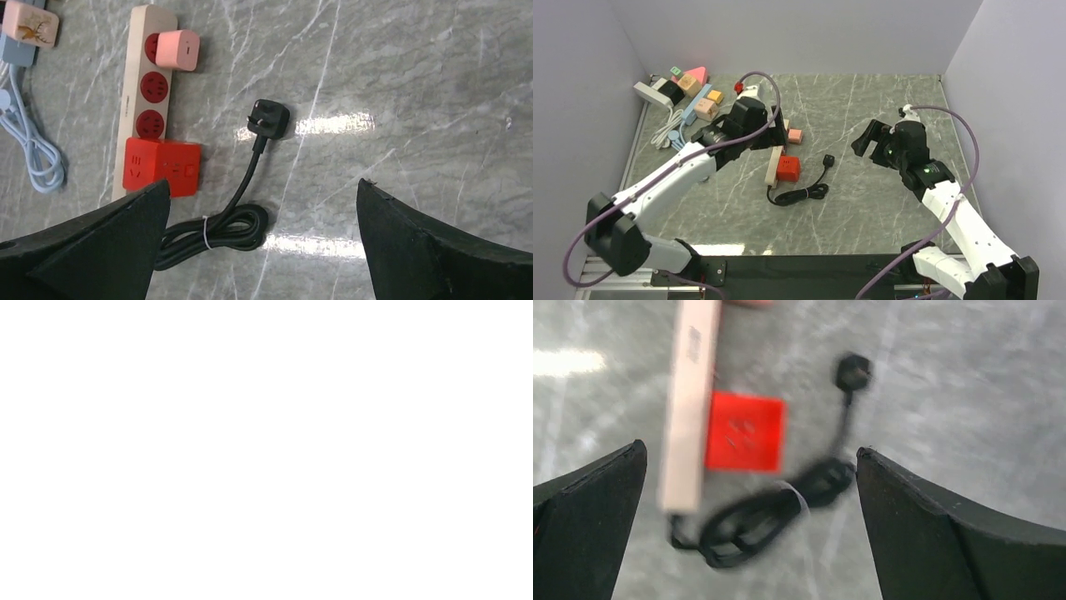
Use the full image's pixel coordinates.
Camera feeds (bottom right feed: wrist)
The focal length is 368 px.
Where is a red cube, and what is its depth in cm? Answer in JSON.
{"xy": [743, 431], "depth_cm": 28.2}
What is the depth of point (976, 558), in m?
0.064
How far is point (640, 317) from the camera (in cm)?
31.1
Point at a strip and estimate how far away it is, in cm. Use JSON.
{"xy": [691, 351], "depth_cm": 27.8}
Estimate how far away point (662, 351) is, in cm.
31.8
